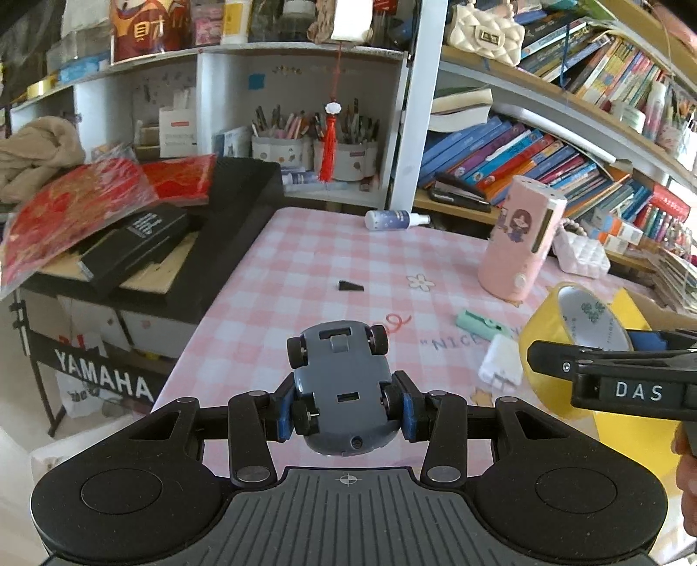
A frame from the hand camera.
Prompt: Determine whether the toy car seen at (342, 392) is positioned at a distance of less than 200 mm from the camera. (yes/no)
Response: yes

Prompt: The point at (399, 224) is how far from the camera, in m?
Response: The depth is 0.527 m.

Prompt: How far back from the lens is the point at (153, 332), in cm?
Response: Somewhere near 93.4 cm.

